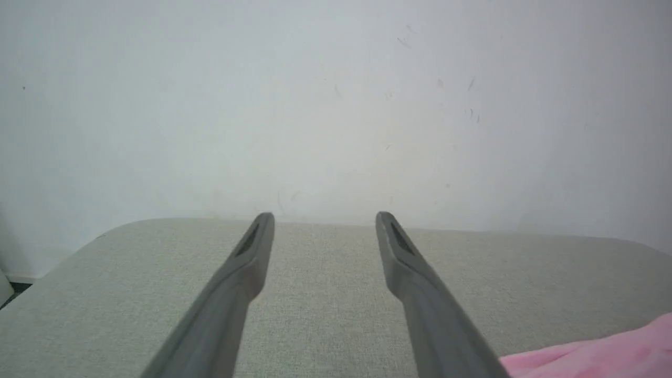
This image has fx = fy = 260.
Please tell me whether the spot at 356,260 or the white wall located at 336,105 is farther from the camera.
white wall located at 336,105
